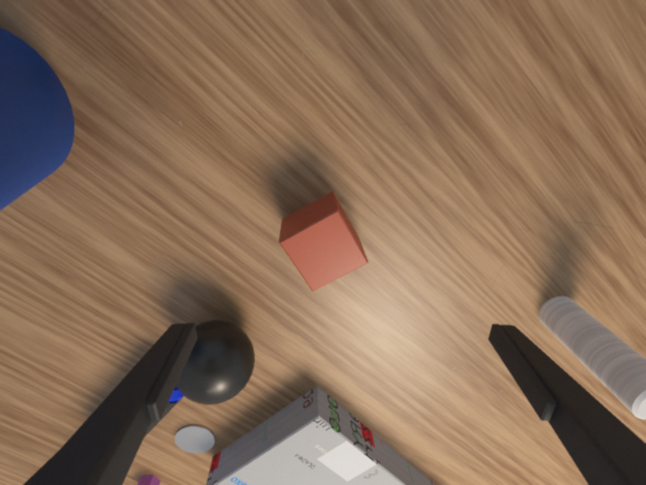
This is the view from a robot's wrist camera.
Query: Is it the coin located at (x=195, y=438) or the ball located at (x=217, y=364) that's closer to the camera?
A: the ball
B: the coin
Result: A: the ball
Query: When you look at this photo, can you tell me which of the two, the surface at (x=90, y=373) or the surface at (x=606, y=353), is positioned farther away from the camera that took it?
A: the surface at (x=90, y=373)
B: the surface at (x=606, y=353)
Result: A: the surface at (x=90, y=373)
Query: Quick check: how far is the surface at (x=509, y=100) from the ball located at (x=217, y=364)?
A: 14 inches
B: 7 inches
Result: B: 7 inches
